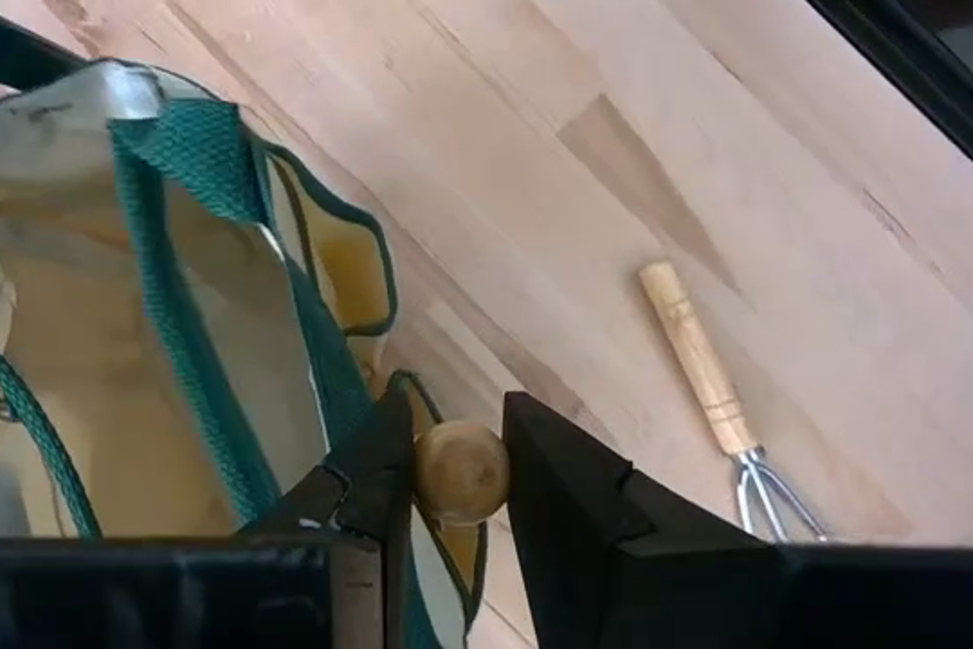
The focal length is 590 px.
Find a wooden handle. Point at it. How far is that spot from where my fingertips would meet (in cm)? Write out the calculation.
Where the fingertips would meet: at (459, 431), depth ≈ 11.0 cm
Wooden handle: at (712, 384), depth ≈ 26.1 cm
Ahead = object depth - fingertip depth = 26.1 - 11.0 = 15.1 cm
Right of the fingertips ≈ 12.8 cm
Down from the fingertips ≈ 0.6 cm
Total distance = sqrt(ahead^2 + right^2 + down^2) = sqrt(15.1^2 + 12.8^2 + 0.6^2) = 19.8 cm
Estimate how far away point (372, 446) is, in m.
0.08
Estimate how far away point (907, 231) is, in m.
0.27
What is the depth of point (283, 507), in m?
0.07
